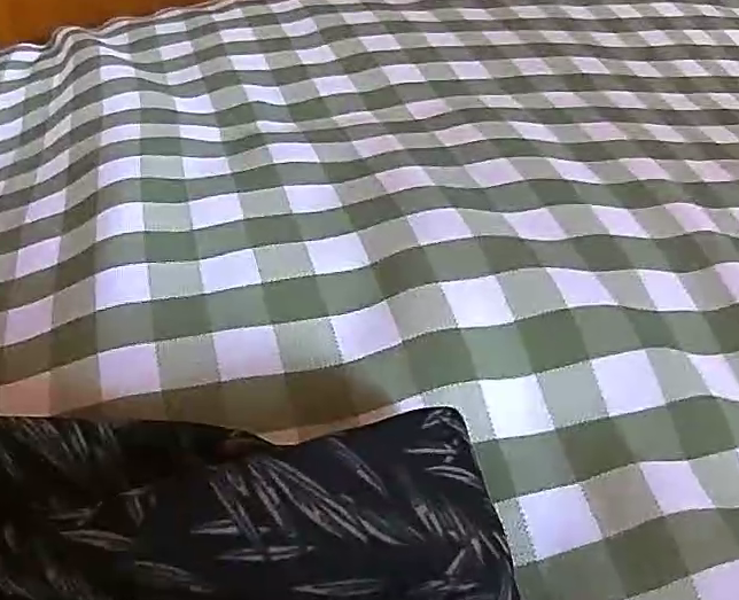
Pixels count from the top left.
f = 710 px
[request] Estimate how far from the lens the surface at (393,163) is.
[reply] 22.3 centimetres.
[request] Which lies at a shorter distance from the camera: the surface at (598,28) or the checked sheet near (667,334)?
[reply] The checked sheet near (667,334).
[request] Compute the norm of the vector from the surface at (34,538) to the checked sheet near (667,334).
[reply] 15.1 centimetres.
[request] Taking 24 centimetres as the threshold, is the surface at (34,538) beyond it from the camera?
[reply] Nope.
